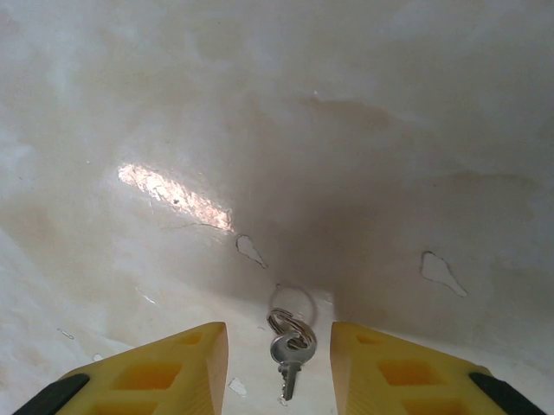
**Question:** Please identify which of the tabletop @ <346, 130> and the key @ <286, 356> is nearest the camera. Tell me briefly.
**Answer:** That's the tabletop.

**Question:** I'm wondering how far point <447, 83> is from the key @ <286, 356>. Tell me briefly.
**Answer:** About 9.0 cm.

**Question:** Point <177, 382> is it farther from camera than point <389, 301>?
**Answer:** no

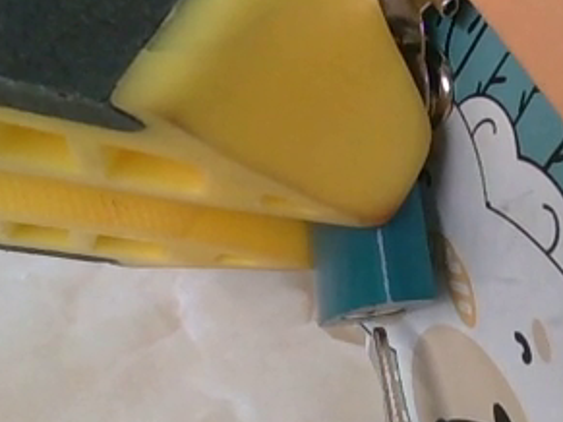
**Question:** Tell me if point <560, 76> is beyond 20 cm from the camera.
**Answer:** no

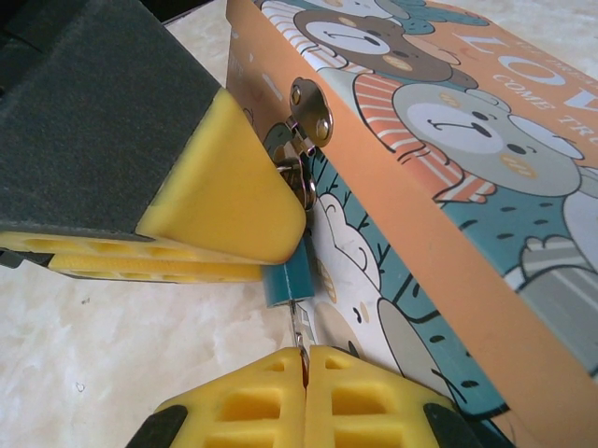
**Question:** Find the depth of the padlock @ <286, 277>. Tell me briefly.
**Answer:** Maybe 9.6 cm.

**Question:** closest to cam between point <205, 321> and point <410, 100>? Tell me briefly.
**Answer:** Point <410, 100>, by the look of it.

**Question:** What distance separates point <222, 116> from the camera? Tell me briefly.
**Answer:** I'd say 7.6 cm.

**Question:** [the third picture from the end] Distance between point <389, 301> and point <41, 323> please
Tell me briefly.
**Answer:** Around 12.7 cm, point to point.

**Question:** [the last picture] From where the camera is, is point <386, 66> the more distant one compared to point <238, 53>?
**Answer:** no

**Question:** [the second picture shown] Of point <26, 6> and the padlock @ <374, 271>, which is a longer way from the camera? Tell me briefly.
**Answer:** That would be the padlock @ <374, 271>.

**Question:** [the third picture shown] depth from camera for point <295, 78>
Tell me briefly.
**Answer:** Roughly 9.5 cm from the viewpoint.

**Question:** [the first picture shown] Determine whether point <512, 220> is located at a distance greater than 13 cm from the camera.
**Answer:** no

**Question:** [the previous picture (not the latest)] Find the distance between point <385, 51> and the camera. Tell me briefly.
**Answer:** It's about 8.5 cm away.

